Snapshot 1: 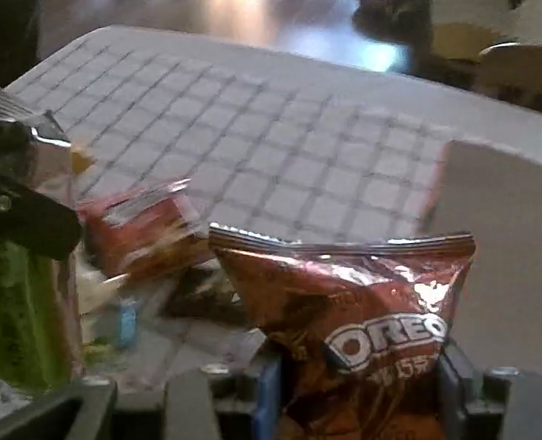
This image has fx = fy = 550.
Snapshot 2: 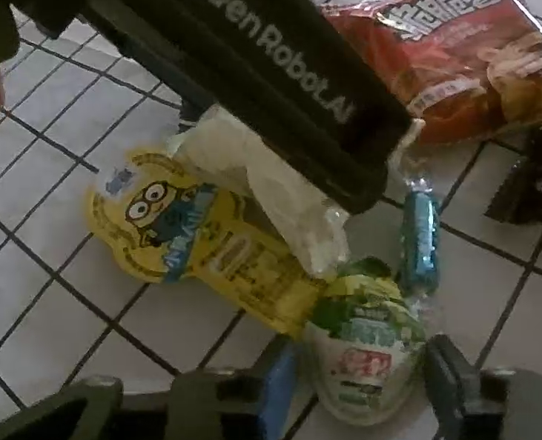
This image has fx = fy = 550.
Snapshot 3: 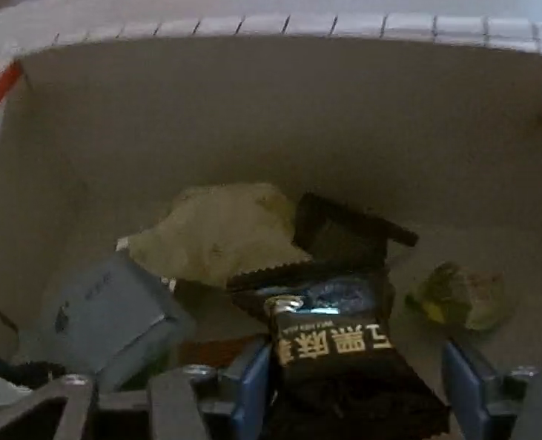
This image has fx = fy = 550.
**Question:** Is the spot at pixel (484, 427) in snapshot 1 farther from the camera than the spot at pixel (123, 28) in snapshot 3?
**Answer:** No

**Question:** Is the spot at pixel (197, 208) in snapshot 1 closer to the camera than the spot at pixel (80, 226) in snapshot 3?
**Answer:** No

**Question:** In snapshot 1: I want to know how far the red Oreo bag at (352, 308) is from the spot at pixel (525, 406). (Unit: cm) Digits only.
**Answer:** 5.2

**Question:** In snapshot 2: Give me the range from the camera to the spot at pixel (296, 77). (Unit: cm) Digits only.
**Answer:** 8.6

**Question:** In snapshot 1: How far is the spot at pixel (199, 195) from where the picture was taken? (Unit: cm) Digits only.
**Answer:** 49.1

